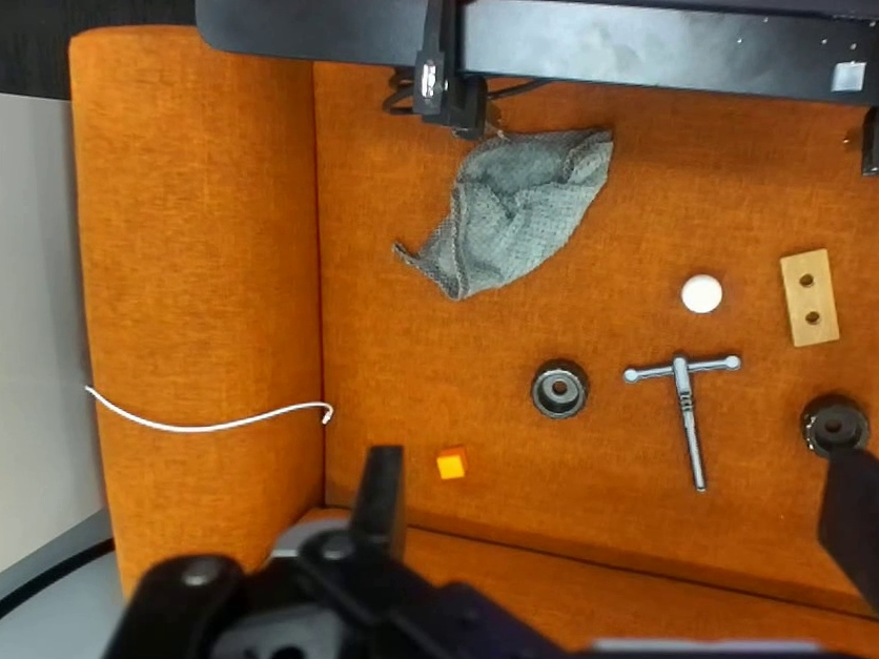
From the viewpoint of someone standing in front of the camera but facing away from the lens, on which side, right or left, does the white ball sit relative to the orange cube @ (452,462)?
Right

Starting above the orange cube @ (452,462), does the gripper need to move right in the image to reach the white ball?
Yes

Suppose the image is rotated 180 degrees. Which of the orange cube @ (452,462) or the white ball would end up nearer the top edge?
The orange cube

